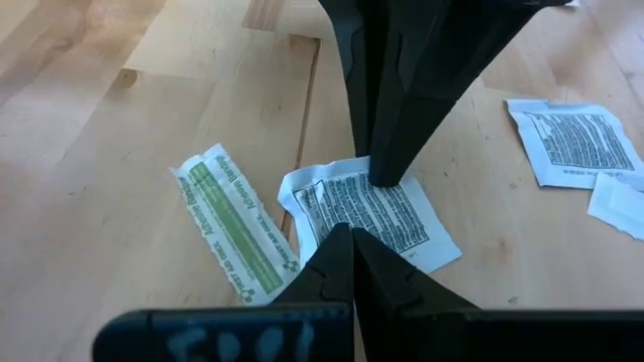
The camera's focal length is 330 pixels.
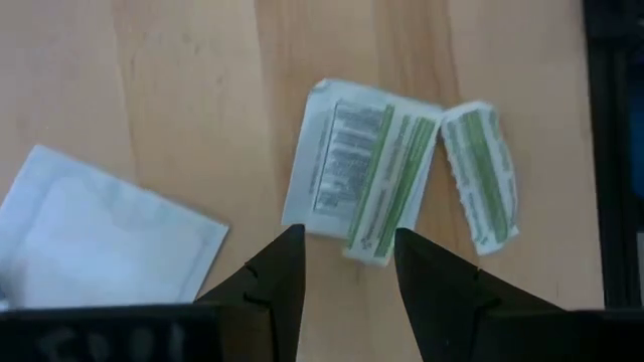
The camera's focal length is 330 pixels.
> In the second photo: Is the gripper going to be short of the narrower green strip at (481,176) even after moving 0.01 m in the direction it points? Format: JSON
{"value": true}
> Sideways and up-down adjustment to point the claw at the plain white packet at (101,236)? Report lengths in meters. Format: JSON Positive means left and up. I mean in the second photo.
{"left_m": 0.084, "up_m": 0.003}
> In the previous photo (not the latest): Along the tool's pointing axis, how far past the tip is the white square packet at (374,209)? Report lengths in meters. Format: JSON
{"value_m": 0.012}
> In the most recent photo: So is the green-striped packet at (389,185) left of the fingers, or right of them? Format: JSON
{"value": "right"}
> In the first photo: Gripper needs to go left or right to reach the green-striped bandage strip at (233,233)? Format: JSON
{"value": "left"}
